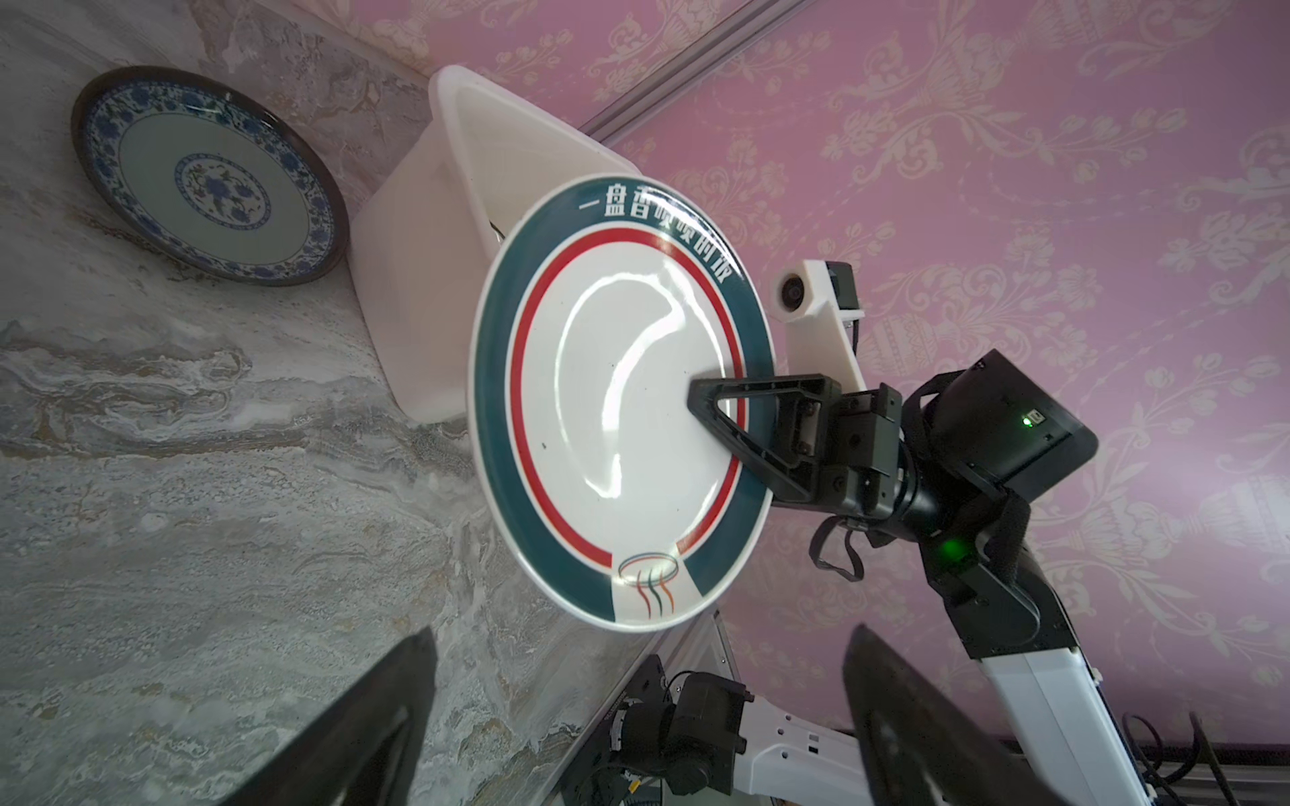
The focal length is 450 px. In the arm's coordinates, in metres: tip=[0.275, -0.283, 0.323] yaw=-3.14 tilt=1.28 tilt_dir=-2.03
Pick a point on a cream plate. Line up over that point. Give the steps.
Cream plate: pixel (620, 309)
Spot straight below the gripper: (143, 690)
Gap right in the image ~ 0.033 m
Gap up in the image ~ 0.131 m
Image right, in the arm's axes = (cos(yaw), sin(yaw)) = (cos(-3.14), sin(-3.14)) = (-1.000, -0.002)
Image up, in the arm's axes = (-sin(yaw), cos(yaw)) = (0.002, -1.000)
Move = gap right * image right + gap up * image up = 0.033 * (-1.000, -0.002) + 0.131 * (0.002, -1.000) = (-0.033, -0.131) m
Goal = tip + move = (0.275, -0.283) + (-0.033, -0.131) = (0.242, -0.414) m
Distance to move = sqrt((-0.033)**2 + (-0.131)**2) = 0.135 m
Lined up to begin with (within 0.02 m)? 0.135 >= 0.02, so no
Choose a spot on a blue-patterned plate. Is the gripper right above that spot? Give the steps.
Blue-patterned plate: pixel (195, 163)
Spot straight below the gripper: (143, 690)
Gap right in the image ~ -0.106 m (measured parallel to the ground, though from here the point appears right of the landing spot)
Gap up in the image ~ 0.299 m
Image right, in the arm's axes = (cos(yaw), sin(yaw)) = (cos(-3.14), sin(-3.14)) = (-1.000, -0.002)
Image up, in the arm's axes = (-sin(yaw), cos(yaw)) = (0.002, -1.000)
Move = gap right * image right + gap up * image up = -0.106 * (-1.000, -0.002) + 0.299 * (0.002, -1.000) = (0.107, -0.299) m
Goal = tip + move = (0.275, -0.283) + (0.107, -0.299) = (0.382, -0.582) m
Distance to move = sqrt(0.107**2 + (-0.299)**2) = 0.318 m
Lined up (within 0.02 m)? 0.318 >= 0.02, so no
